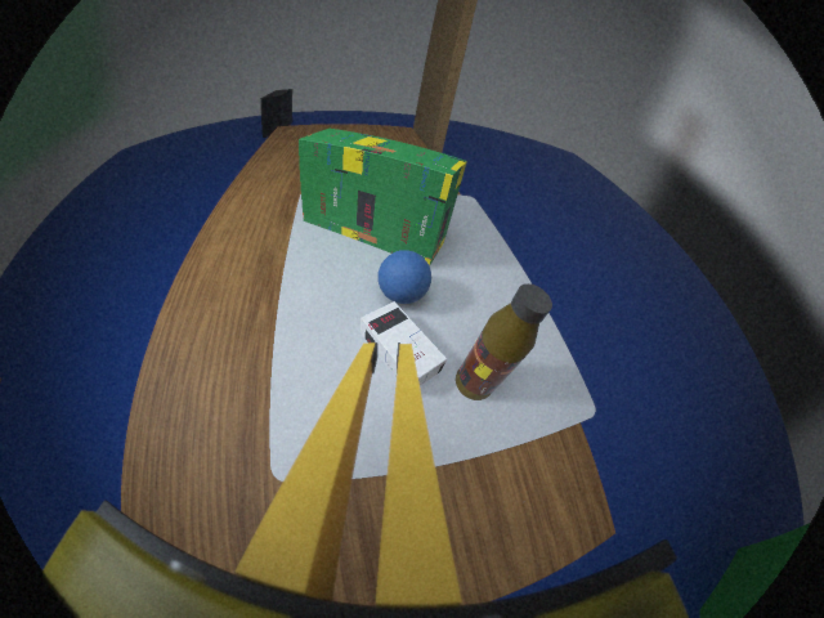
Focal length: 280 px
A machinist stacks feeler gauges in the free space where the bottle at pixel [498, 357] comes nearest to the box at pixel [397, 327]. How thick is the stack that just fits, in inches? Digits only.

0.7

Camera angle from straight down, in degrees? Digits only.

41

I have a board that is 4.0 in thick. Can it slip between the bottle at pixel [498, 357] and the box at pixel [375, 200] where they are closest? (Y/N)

Y

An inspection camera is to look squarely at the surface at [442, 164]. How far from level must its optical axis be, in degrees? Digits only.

89

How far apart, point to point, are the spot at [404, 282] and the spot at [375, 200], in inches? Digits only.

5.5

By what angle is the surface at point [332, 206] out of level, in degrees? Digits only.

90

